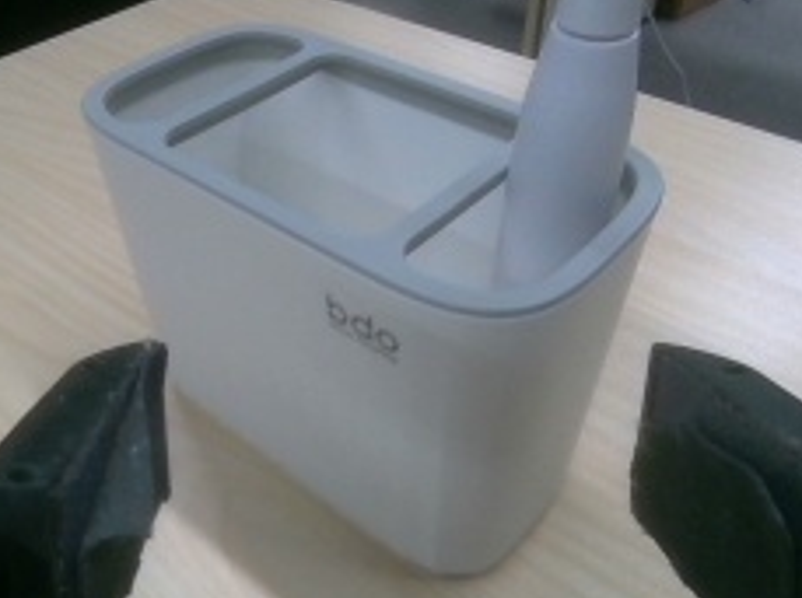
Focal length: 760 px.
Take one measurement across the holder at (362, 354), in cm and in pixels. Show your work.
Physical span ≈ 12.3 cm
Opposite edges: (268, 452), (401, 68)
Span in the image = √((401 - 268)² + (452 - 68)²) = 406 px
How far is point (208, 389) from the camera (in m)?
0.258
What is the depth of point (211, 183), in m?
0.178
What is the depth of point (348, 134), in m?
0.247
